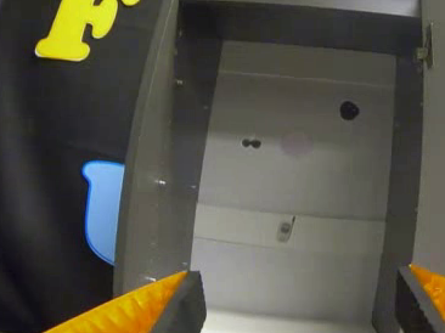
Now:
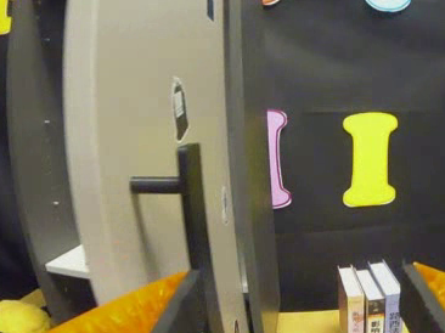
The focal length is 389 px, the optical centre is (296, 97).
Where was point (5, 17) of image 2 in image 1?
[80, 42]
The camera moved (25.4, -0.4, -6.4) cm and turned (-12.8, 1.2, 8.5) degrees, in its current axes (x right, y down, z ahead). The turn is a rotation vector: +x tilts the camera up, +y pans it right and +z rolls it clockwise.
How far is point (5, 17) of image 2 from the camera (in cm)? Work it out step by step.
In image 1: (80, 42)
Lens distortion: too large to triangulate
Estimated depth ~ 91.0 cm
